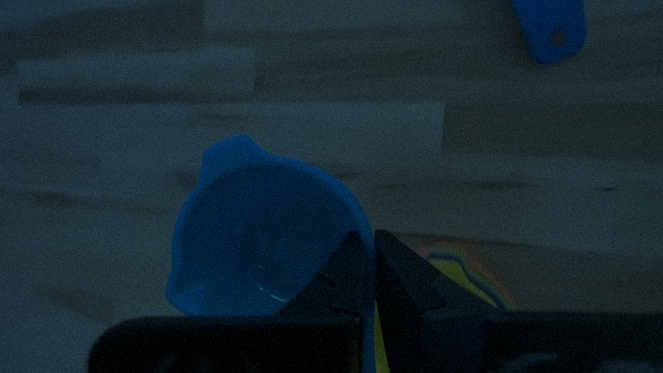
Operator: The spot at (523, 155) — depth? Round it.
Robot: 21 centimeters
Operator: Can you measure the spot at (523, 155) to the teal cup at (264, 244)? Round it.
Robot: 17 centimeters
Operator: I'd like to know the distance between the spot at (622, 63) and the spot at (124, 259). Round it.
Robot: 41 centimeters
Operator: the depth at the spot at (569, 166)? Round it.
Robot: 20 centimeters
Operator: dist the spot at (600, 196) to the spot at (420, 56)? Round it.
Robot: 14 centimeters
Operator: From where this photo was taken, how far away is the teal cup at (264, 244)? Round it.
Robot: 13 centimeters
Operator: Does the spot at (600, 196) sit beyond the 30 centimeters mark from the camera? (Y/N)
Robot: N
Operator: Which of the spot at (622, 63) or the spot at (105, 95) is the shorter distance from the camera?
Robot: The spot at (622, 63)
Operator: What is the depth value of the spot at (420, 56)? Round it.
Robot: 23 centimeters
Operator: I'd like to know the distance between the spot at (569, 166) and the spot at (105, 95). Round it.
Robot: 38 centimeters
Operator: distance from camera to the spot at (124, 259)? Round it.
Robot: 32 centimeters
